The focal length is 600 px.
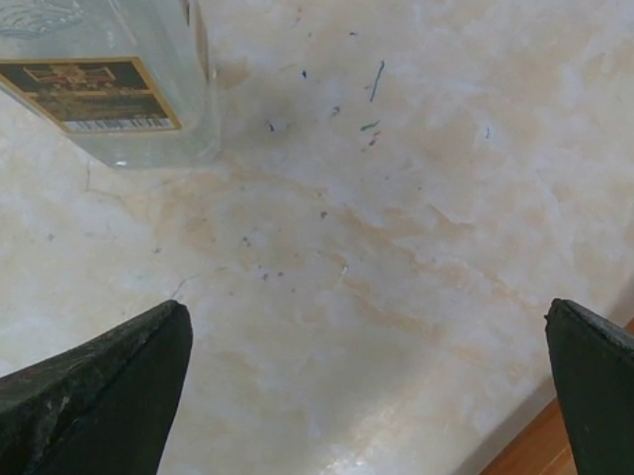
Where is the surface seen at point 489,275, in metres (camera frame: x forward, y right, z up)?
(0.307, 0.091, -0.020)

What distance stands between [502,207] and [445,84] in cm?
7.4

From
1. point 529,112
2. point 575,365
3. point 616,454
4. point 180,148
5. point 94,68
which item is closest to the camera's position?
point 616,454

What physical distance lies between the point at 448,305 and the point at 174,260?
0.140 m

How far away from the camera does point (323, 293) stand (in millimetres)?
304

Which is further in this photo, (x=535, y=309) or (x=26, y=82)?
(x=535, y=309)

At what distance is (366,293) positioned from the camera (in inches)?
12.00

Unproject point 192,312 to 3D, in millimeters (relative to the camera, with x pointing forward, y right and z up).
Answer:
(301, -60, -37)

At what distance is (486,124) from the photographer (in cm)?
31.8

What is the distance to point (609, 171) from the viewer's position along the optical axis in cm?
31.7

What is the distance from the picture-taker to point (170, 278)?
30.3cm

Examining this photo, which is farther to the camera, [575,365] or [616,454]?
[575,365]

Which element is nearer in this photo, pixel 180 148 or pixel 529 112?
pixel 180 148

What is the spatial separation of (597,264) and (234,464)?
21.4 cm

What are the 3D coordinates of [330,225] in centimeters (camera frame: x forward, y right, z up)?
(30.9, 0.8, 0.6)

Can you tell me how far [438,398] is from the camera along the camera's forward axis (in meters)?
0.299

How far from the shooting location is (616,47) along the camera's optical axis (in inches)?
12.87

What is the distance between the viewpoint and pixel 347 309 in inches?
11.94

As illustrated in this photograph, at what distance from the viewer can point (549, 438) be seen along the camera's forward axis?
0.269 metres

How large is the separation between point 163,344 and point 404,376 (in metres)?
0.189

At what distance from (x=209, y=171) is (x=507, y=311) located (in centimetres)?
17.0

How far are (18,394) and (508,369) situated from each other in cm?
25.8

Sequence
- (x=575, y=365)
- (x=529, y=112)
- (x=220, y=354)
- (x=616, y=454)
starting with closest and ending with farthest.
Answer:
(x=616, y=454) → (x=575, y=365) → (x=220, y=354) → (x=529, y=112)
